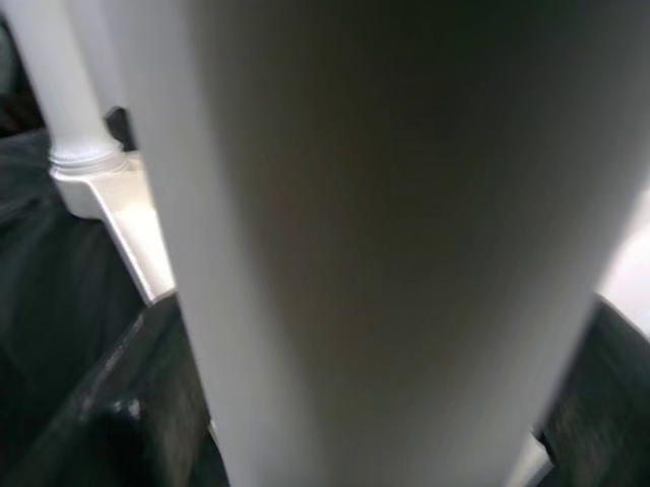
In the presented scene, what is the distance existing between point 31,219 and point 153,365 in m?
0.276

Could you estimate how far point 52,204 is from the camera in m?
0.293

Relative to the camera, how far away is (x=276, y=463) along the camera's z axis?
0.066 metres

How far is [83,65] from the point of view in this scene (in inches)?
11.16

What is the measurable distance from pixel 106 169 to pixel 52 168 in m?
0.038

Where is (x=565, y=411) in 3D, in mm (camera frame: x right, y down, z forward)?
(40, 29, 69)

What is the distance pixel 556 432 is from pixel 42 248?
278mm

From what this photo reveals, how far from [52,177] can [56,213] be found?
3.1 centimetres

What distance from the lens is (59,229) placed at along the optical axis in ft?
0.877

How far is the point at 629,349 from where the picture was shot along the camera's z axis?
0.062 m

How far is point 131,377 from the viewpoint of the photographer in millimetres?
59

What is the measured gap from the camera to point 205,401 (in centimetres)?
7.0

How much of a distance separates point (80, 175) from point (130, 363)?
0.282 meters

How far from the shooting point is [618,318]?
0.221ft

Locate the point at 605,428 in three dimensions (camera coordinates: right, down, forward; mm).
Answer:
(42, 28, 61)

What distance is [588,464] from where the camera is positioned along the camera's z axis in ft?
0.211

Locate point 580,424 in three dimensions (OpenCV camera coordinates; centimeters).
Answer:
(4.1, 3.0, 6.6)

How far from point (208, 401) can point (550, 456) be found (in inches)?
2.36
